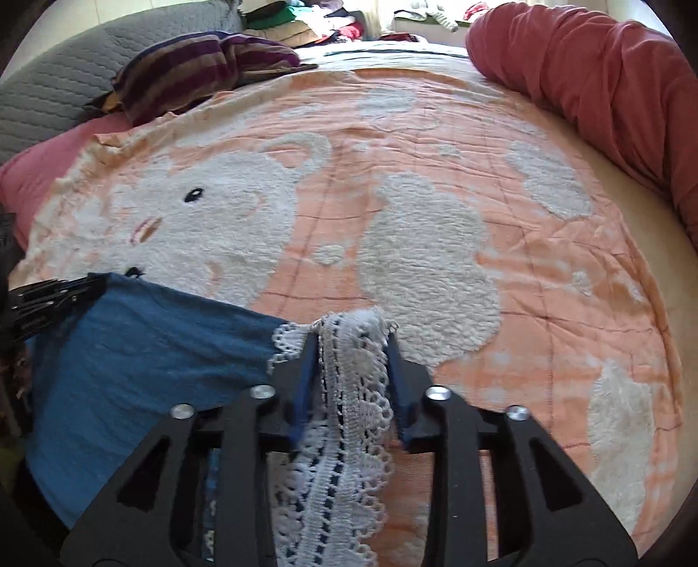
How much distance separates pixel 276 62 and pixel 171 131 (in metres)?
0.409

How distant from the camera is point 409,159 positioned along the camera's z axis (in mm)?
239

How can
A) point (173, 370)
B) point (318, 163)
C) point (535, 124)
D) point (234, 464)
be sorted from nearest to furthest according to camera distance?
point (234, 464), point (173, 370), point (318, 163), point (535, 124)

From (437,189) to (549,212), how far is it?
10.3 cm

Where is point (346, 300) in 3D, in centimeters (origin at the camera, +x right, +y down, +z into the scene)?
(-0.1, 1.2, 15.0)

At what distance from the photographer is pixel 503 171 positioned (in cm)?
21.6

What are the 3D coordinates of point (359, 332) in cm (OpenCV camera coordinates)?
(0.4, 2.1, 10.2)

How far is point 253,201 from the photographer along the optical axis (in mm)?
225

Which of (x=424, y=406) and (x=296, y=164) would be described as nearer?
(x=424, y=406)

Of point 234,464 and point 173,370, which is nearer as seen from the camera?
point 234,464

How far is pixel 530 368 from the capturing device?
0.108 meters

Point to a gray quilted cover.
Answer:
(51, 91)

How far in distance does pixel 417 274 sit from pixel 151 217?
28.8cm

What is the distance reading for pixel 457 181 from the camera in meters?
0.210

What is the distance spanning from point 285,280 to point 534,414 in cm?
16.0

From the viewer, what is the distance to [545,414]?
0.294 feet

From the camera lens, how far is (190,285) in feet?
0.561

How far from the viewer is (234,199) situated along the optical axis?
0.231 metres
